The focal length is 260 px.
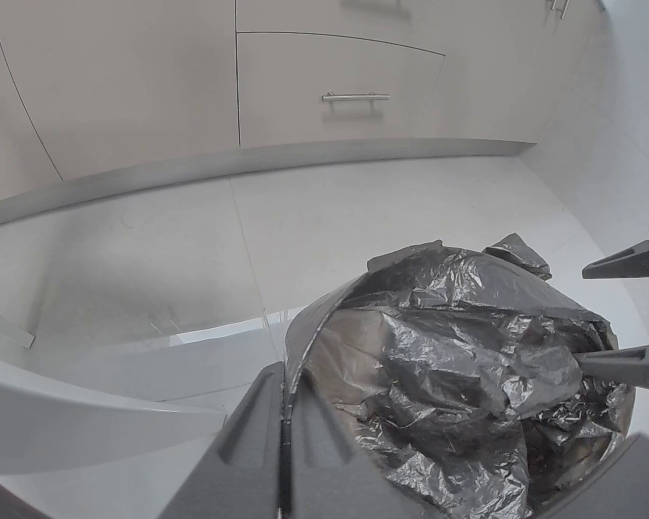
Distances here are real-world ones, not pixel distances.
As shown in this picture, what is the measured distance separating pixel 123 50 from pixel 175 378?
1.639 ft

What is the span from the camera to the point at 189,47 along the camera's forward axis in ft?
0.892

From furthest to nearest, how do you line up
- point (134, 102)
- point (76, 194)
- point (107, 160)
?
point (76, 194) → point (107, 160) → point (134, 102)

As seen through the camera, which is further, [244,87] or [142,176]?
[142,176]

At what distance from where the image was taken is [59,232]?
0.382 meters

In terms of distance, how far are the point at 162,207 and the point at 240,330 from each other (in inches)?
13.06

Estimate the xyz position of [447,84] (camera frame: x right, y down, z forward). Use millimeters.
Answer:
(312, -407, 514)

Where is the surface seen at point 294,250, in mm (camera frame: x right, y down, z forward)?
(-58, -18, 492)

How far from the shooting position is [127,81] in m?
0.264

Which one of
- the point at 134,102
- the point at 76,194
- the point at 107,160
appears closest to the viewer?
the point at 134,102

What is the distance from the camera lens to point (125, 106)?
0.293 metres

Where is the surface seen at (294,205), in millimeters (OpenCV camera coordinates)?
(-65, -119, 559)

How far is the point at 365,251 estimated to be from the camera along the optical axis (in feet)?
1.721

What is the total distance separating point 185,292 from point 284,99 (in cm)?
39.4

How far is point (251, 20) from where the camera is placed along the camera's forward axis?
27.8cm

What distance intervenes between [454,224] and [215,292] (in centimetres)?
58.1

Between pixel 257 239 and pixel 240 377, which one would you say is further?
pixel 257 239

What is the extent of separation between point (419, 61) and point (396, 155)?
0.318m

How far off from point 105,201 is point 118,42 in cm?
37.9

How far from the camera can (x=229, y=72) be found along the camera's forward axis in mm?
333

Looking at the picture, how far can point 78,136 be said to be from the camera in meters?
0.285

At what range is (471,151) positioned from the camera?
865mm

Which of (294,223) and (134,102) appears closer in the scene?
(134,102)
